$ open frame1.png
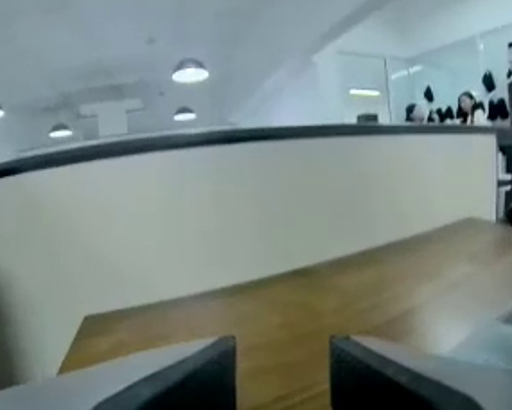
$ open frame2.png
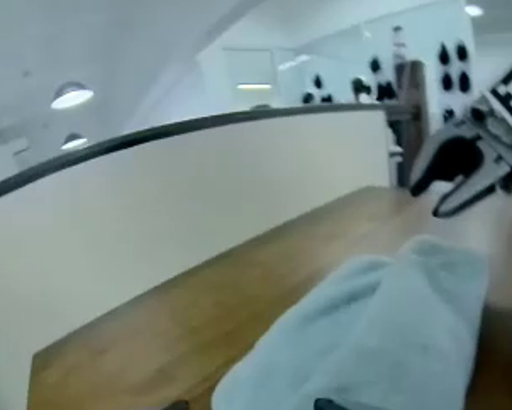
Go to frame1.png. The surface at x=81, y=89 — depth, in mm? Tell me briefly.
It's 4209 mm away.
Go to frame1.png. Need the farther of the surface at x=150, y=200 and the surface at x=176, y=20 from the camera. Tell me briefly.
The surface at x=176, y=20.
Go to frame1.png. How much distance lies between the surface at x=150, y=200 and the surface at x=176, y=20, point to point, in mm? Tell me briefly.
Estimated: 3903 mm.
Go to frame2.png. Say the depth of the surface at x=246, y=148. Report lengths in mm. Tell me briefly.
Roughly 572 mm.
